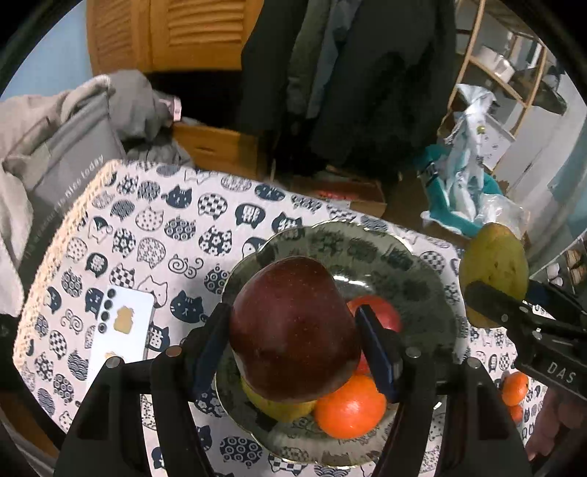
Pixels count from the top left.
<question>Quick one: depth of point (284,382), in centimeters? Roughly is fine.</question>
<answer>~8 cm.</answer>
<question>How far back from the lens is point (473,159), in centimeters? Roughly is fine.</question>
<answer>~36 cm.</answer>
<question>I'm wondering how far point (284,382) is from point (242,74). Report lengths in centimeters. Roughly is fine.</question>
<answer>~54 cm.</answer>
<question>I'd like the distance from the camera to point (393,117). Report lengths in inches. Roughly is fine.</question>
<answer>~17 in.</answer>
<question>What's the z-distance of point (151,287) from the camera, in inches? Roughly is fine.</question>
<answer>~9 in.</answer>
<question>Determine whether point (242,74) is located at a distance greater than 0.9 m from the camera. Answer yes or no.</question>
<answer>No.</answer>
